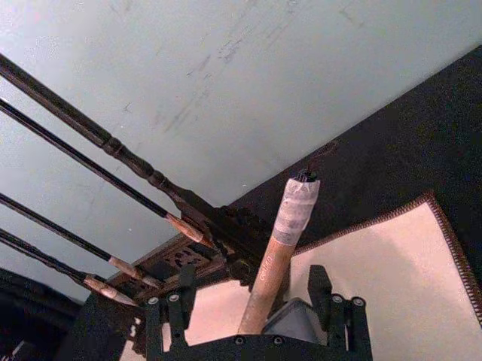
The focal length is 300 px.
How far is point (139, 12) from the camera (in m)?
0.315
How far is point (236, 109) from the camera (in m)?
0.380
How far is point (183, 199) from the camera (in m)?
0.240
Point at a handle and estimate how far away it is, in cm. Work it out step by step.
Pixel: (273, 255)
Endpoints: (265, 251), (290, 259)
Size in the image = √((290 - 265)² + (259 - 251)²) = 26 px
Actual size ≈ 1.3 cm
Distance from the camera = focal length · actual size / size in the image = 300 · 1.3 / 26 = 15.0 cm
